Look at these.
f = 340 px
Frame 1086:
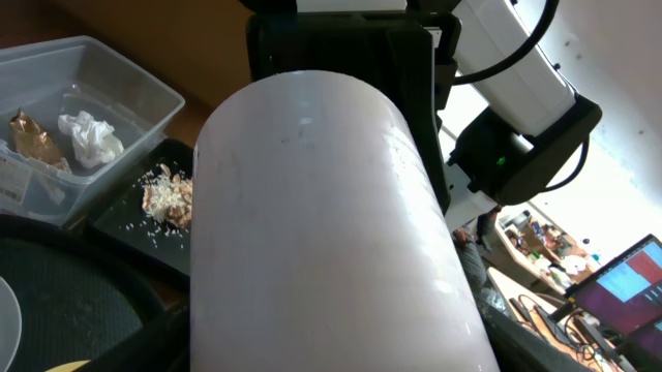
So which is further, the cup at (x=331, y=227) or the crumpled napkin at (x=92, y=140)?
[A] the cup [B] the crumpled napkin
[B] the crumpled napkin
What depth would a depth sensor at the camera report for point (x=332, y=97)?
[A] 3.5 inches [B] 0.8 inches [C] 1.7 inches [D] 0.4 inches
[A] 3.5 inches
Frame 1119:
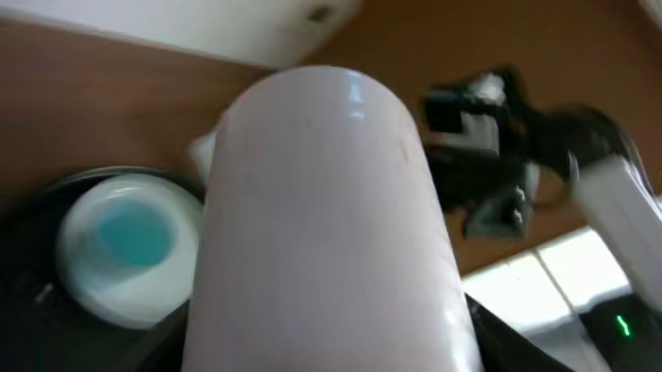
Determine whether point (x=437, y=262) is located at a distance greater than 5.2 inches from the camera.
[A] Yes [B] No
[B] No
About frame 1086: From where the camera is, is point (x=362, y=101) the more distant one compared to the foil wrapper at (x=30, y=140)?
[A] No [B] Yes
[A] No
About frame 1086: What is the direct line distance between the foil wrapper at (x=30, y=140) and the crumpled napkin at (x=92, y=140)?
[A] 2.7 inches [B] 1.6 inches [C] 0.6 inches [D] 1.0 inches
[A] 2.7 inches
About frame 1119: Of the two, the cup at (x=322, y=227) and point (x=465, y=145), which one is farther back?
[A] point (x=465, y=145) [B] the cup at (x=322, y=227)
[A] point (x=465, y=145)
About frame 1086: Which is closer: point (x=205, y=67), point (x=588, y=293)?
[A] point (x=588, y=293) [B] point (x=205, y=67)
[B] point (x=205, y=67)
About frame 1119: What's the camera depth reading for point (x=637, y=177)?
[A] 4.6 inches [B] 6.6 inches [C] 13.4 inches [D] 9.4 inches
[C] 13.4 inches
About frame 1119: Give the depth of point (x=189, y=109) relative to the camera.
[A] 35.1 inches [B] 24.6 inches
[B] 24.6 inches
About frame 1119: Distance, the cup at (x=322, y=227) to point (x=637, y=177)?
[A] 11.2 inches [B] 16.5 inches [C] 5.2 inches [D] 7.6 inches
[B] 16.5 inches
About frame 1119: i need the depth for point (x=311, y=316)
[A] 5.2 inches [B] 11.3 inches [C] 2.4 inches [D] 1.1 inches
[C] 2.4 inches
